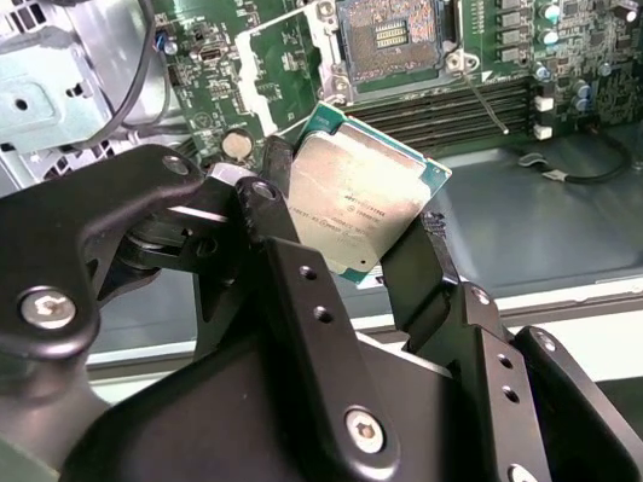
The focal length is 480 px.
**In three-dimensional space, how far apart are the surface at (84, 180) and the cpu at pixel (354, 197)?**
They're about 7.9 cm apart.

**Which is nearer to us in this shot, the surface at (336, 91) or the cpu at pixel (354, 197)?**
The cpu at pixel (354, 197) is closer to the camera.

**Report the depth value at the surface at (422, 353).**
Estimated at 11.9 cm.

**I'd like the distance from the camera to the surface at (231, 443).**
About 6.1 cm.

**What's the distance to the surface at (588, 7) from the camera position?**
27.4 cm.

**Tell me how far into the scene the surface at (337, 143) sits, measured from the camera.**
Somewhere near 13.4 cm.

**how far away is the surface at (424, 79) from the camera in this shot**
Somewhere near 30.0 cm.

